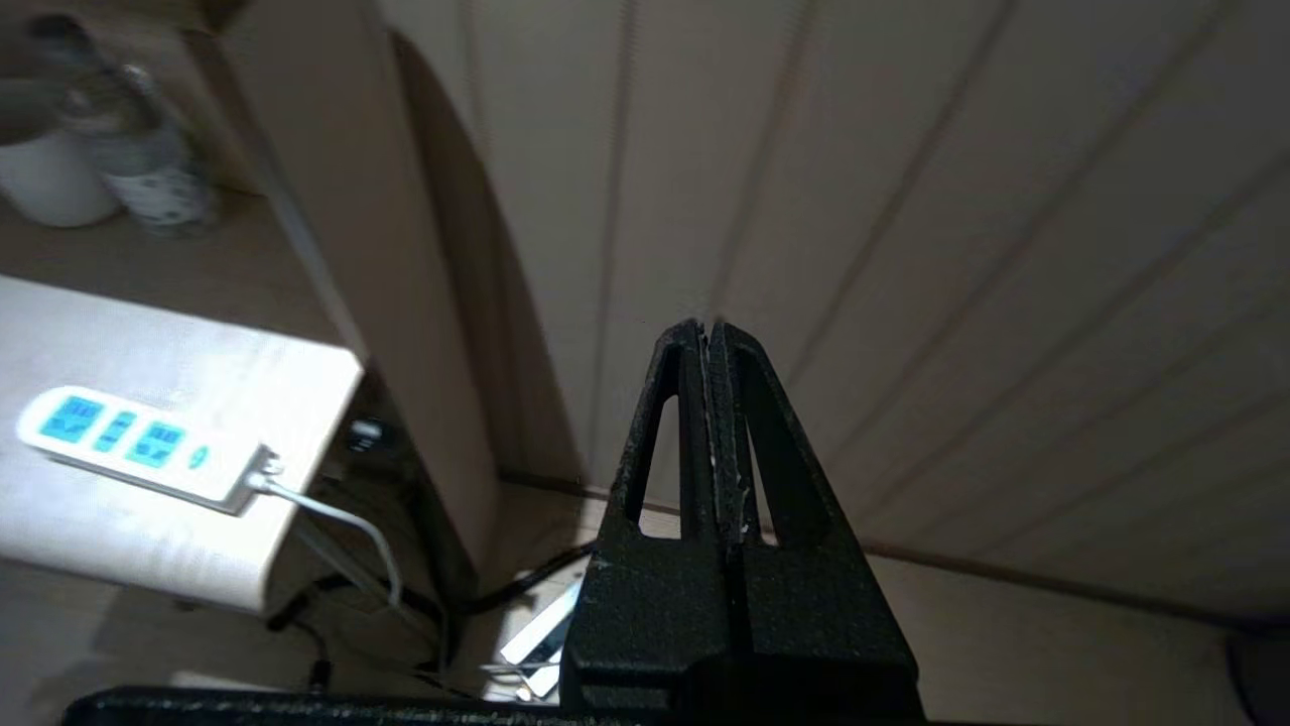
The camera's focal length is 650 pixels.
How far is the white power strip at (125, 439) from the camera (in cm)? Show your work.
Actual size ≈ 17.9 cm
Edges: (25, 408), (248, 478)
Apparent size = √((248 − 25)² + (478 − 408)²) = 234 px
Distance = focal length × actual size ÷ apparent size = 650 × 17.9 ÷ 234 = 49.7 cm
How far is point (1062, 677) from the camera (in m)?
1.175
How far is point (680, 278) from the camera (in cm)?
66.8
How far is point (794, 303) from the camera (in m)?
0.656
